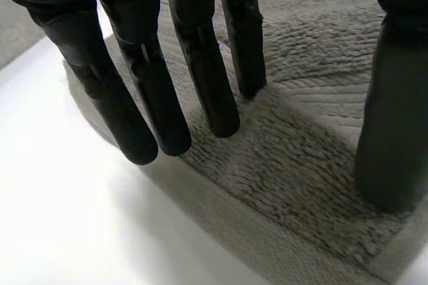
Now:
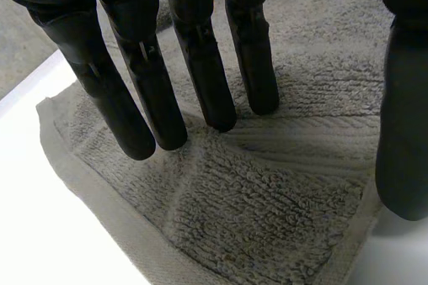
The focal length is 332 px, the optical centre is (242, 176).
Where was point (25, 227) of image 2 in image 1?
[56, 174]
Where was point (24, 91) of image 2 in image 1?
[45, 48]
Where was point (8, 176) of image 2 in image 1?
[35, 127]
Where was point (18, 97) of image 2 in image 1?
[39, 54]
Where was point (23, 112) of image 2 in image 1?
[46, 70]
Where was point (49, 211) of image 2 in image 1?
[81, 160]
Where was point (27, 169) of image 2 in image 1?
[55, 120]
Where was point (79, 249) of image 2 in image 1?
[117, 195]
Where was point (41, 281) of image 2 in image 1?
[77, 223]
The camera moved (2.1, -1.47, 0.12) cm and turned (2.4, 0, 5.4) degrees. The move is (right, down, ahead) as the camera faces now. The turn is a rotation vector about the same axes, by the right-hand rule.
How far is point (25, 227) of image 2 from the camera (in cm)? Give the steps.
Match in image 1: (56, 174)
Lens distortion: small
Without the rotation = (56, 174) rotated by (-2.4, 0, -5.4) degrees = (57, 205)
Parallax in x = 57 - 25 = 32 px
Pixels from centre = 57 - 242 = -185 px
Depth = (focal length * move right - pixels from centre * move ahead) / parallax = (332 * 2.1 - (-185) * 0.12) / 32 = (697.2 - (-22.2)) / 32 = 719.4 / 32 = 22.5 cm
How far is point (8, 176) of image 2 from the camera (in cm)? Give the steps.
Match in image 1: (35, 127)
Lens distortion: small
Without the rotation = (35, 127) rotated by (-2.4, 0, -5.4) degrees = (33, 161)
Parallax in x = 33 - 8 = 25 px
Pixels from centre = 33 - 242 = -209 px
Depth = (focal length * move right - pixels from centre * move ahead) / parallax = (332 * 2.1 - (-209) * 0.12) / 25 = (697.2 - (-25.08)) / 25 = 722.28 / 25 = 28.9 cm
